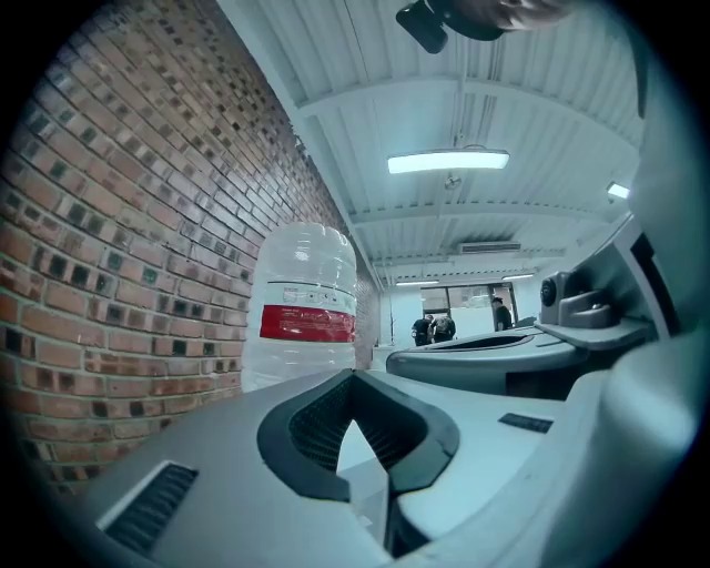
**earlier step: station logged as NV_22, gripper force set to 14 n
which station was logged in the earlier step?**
the station was logged as NV_22.

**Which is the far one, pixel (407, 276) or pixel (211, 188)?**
pixel (407, 276)

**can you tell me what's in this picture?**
a fisheye view of a room with a brick wall on the left, a big clear plastic bottle with a red and white label, some grey and black equipment, and a few people in the background under a white ceiling.

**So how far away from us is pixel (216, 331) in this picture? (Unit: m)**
0.469 m

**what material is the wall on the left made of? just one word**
brick

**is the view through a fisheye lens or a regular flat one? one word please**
fisheye

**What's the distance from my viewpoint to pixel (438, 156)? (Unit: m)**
1.166 m

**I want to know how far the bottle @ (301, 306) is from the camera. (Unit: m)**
0.262 m

